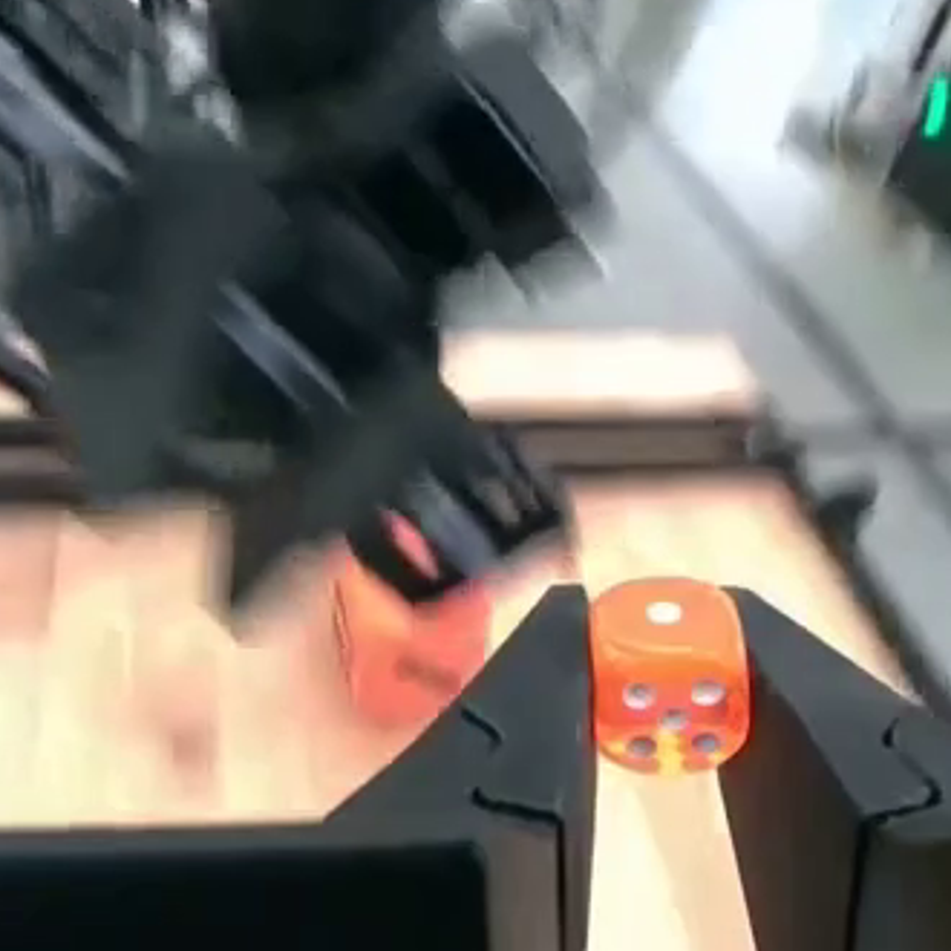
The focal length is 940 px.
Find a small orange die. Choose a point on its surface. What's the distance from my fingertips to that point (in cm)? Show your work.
Where the fingertips would meet: pixel (662, 636), depth ≈ 10.9 cm
Small orange die: pixel (664, 661), depth ≈ 8.8 cm
Ahead = object depth - fingertip depth = 8.8 - 10.9 = -2.1 cm
Right of the fingertips ≈ -0.2 cm
Down from the fingertips ≈ -0.1 cm
Total distance = √(ahead² + right² + down²) = √((-2.1)² + (-0.2)² + (-0.1)²) = 2.1 cm
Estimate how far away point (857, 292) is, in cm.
332.6
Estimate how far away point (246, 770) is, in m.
0.54
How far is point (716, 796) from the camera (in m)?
0.60
